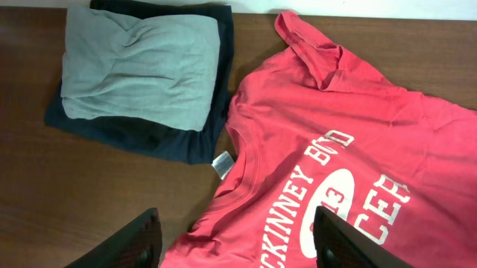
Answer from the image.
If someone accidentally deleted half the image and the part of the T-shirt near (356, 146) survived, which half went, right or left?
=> Left
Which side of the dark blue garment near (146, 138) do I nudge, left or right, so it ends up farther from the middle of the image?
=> Right
